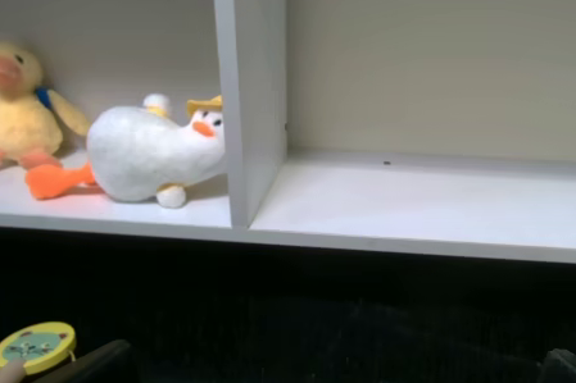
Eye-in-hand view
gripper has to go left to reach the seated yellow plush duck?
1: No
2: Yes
2: Yes
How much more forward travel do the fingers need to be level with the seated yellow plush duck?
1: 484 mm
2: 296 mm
2: 296 mm
